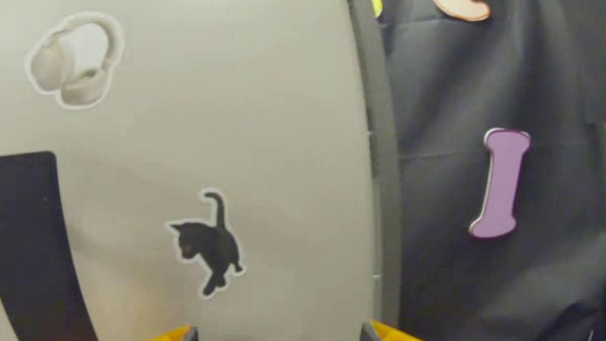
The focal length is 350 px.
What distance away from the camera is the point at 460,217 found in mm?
774

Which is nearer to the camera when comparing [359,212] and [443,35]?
[359,212]

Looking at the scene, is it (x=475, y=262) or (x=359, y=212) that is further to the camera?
(x=475, y=262)

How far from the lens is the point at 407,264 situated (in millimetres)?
803

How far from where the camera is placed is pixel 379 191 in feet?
0.768

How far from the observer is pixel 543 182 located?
729mm

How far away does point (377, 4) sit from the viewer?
0.802m

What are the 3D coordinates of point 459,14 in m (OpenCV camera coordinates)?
(0.430, -0.485, 0.754)

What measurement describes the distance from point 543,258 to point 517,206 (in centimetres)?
19.6

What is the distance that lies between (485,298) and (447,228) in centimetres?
27.0

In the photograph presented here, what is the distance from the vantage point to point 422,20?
0.778 metres

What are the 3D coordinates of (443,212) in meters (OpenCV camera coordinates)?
(0.351, 0.109, 0.781)

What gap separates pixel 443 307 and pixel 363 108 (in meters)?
0.810

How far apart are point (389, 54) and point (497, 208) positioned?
51.8cm

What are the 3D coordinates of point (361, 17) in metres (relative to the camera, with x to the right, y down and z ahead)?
(0.046, -0.131, 0.229)

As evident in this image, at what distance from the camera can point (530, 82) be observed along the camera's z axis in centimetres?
72.5

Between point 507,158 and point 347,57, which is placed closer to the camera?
point 347,57

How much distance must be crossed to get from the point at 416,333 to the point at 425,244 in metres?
0.304

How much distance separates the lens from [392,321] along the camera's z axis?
243 millimetres

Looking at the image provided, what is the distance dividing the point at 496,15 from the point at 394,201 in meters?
0.866

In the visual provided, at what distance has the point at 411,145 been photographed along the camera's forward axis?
0.792 meters
